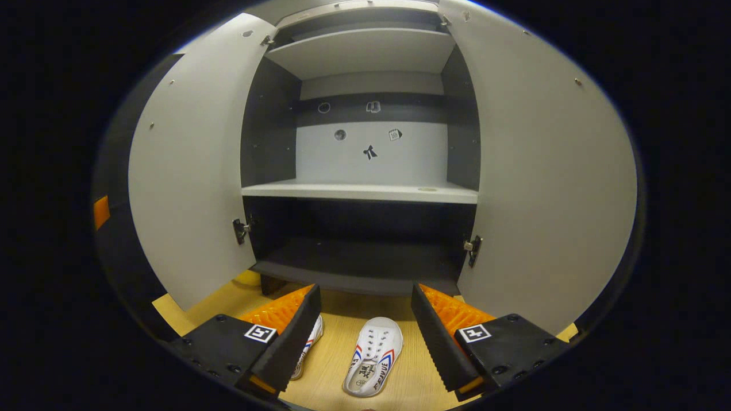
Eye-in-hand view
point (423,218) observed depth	528 millimeters
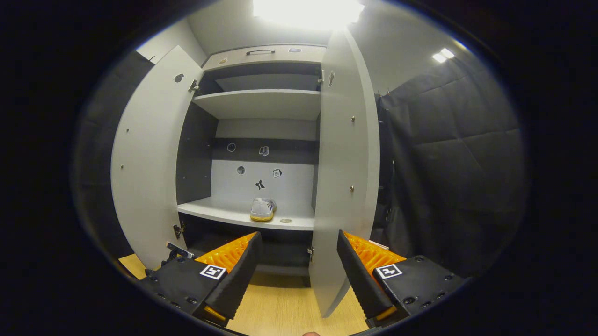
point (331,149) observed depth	279 millimeters
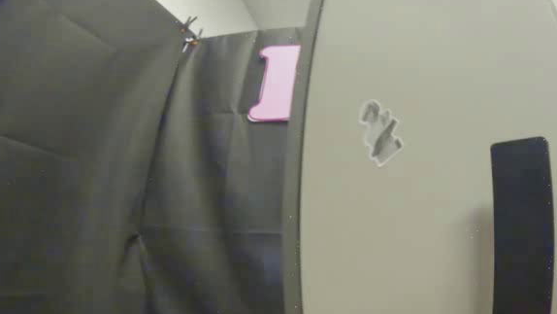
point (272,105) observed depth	1159 millimeters
